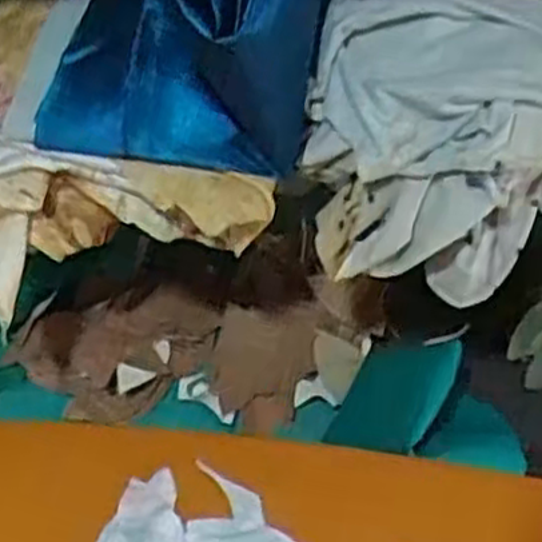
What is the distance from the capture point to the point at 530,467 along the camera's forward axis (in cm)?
73.5

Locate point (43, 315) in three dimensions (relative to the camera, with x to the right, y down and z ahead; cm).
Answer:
(-21.0, 4.1, 85.2)

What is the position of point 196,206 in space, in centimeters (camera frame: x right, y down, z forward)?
(-4.9, -4.3, 60.4)

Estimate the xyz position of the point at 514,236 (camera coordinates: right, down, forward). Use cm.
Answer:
(16.3, -2.3, 61.6)

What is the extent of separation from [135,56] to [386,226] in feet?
0.658

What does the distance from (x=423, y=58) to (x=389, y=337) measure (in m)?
0.309

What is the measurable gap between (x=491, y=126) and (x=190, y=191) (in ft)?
0.646

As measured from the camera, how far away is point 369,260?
63.2cm

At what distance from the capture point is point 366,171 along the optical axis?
59.3 cm

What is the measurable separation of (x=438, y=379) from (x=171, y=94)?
12.81 inches

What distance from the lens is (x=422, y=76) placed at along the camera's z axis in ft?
1.858

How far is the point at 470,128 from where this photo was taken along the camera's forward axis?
0.570 meters

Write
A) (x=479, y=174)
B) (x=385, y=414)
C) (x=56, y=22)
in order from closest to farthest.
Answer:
1. (x=479, y=174)
2. (x=56, y=22)
3. (x=385, y=414)

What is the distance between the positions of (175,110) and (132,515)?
0.894ft

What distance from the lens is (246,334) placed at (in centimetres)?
83.5

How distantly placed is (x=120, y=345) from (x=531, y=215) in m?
0.403

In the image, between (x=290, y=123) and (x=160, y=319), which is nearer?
(x=290, y=123)

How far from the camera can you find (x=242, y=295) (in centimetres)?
89.0

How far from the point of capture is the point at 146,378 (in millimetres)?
807

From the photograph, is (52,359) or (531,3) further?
(52,359)

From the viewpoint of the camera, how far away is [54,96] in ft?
1.996

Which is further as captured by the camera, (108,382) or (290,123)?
(108,382)

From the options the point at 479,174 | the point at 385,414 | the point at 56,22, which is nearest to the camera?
the point at 479,174
